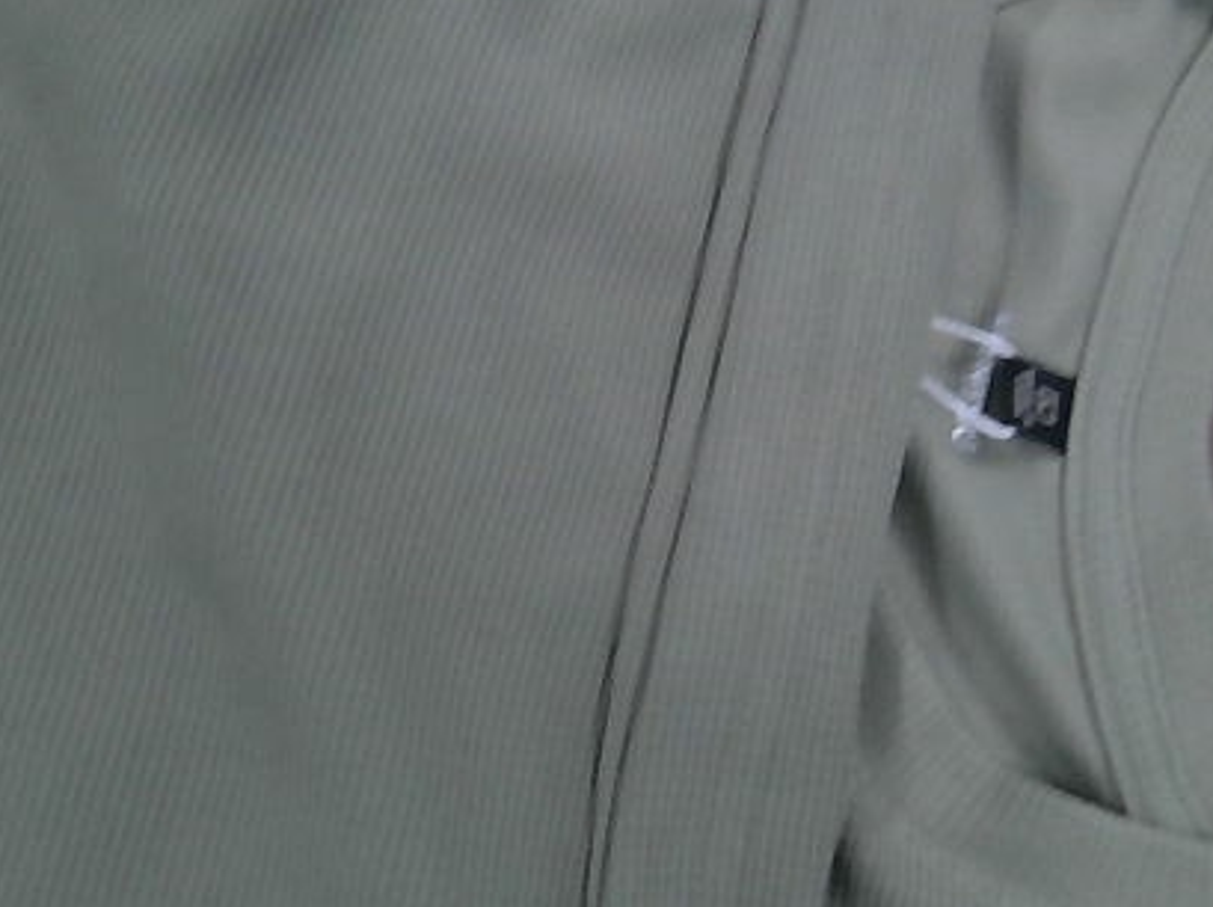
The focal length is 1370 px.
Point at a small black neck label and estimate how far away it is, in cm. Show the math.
Position in the image: (1030, 395)
Endpoints: (988, 385), (1069, 416)
Span in the image = sqrt((1069 - 988)^2 + (416 - 385)^2) = 87 px
True span ≈ 1.5 cm
Depth = focal length * true span / span in the image = 1370 * 1.5 / 87 = 23.6 cm
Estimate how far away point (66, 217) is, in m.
0.222
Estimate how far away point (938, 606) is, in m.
0.230
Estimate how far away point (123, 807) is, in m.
0.209
